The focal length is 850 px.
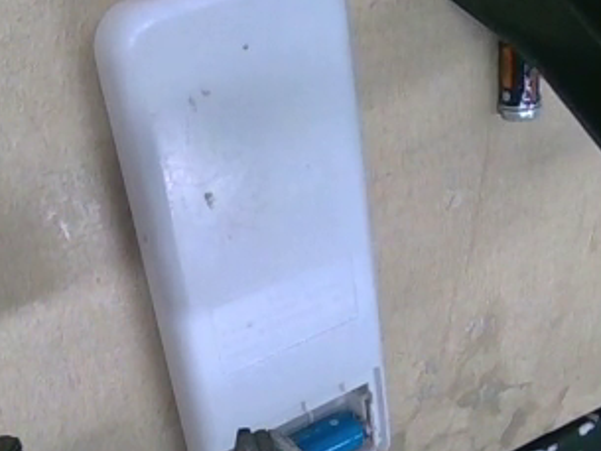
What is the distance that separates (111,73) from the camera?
0.161 metres

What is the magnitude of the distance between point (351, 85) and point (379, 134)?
0.033 m

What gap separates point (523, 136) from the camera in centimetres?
24.8

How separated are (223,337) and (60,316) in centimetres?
3.7

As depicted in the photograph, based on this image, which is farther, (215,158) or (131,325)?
(131,325)

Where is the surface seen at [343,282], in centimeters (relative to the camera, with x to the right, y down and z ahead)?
(1.0, 1.4, 20.2)

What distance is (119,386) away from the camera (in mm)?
196

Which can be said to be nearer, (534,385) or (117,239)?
(117,239)

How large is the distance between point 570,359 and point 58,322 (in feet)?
0.586

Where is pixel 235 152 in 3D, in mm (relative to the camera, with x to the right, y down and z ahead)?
(-14, -15, 175)

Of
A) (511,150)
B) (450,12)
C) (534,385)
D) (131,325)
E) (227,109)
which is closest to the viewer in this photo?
(227,109)

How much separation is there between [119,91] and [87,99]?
16 mm

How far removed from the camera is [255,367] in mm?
194

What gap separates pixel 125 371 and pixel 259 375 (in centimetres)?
3.2

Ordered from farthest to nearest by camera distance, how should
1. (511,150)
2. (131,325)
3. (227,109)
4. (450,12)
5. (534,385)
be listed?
(534,385) → (511,150) → (450,12) → (131,325) → (227,109)

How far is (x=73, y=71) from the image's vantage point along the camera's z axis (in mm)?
171

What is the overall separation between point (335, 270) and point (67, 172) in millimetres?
66

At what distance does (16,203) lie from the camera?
6.72 inches

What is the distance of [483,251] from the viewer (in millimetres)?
252

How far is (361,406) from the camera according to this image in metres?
0.220

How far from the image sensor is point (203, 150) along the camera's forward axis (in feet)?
0.561

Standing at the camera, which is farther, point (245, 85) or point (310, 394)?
point (310, 394)

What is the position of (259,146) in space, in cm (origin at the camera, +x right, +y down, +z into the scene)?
(-0.9, -1.6, 17.8)
